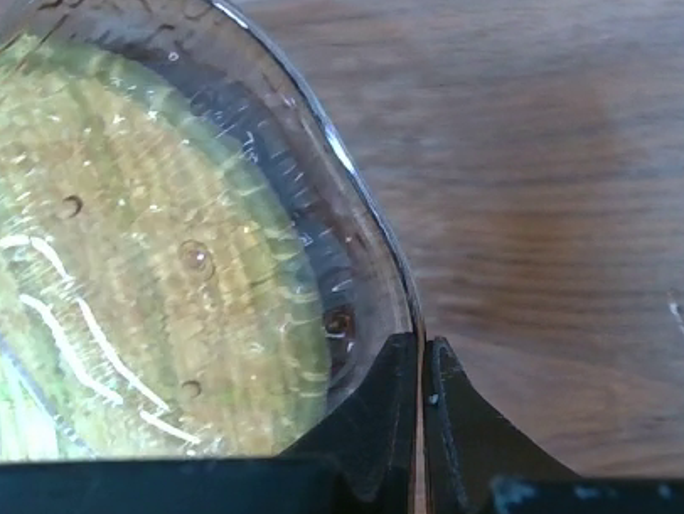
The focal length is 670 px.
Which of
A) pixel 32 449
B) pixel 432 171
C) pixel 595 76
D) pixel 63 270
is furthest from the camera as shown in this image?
pixel 32 449

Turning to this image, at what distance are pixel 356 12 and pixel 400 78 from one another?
0.021 meters

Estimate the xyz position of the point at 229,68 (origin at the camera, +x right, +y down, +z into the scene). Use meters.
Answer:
(-0.031, -0.053, 0.191)

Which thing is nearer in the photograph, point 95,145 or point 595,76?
point 595,76

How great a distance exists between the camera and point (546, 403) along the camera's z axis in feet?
0.639

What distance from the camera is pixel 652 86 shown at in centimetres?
16.1

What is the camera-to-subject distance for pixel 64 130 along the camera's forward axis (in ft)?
0.655

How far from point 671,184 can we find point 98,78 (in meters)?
0.162

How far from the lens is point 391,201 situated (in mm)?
194

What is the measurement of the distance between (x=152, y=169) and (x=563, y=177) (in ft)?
0.373

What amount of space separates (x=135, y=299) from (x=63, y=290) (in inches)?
1.03

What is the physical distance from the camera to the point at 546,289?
7.29 inches

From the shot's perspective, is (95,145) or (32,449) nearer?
(95,145)

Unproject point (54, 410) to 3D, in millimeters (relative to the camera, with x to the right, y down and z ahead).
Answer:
(-96, 52, 235)

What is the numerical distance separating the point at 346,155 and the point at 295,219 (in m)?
0.024

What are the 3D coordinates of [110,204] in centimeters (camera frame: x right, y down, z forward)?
(-6.6, -1.5, 20.2)

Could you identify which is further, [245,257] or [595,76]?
[245,257]

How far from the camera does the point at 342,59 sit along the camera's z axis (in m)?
0.187

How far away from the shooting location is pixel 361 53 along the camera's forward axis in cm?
18.5

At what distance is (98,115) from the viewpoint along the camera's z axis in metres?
0.195

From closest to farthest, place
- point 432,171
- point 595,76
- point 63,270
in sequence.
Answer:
point 595,76 → point 432,171 → point 63,270

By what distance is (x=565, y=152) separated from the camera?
17.3 centimetres

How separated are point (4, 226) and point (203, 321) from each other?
7.0cm
